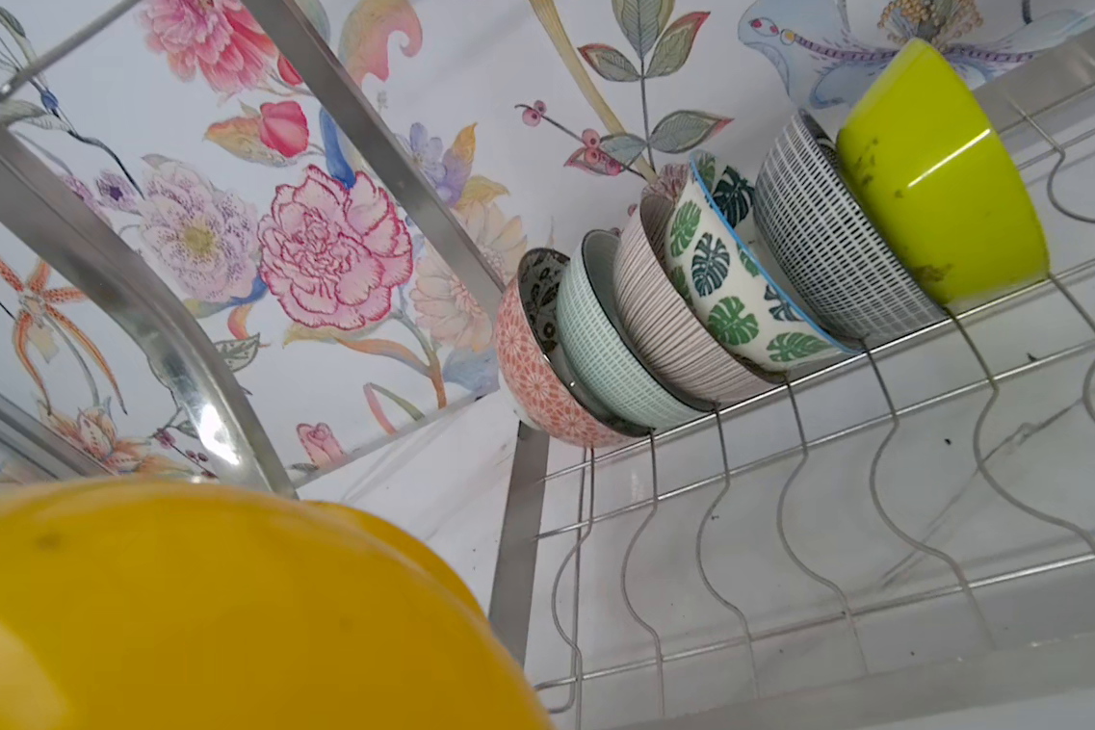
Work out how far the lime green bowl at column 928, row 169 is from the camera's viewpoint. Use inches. 9.8 inches
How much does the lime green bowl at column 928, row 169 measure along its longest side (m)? 0.097 metres
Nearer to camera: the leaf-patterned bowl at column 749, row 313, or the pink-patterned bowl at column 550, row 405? the leaf-patterned bowl
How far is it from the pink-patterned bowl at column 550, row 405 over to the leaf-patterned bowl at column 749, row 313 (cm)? 10.5 centimetres
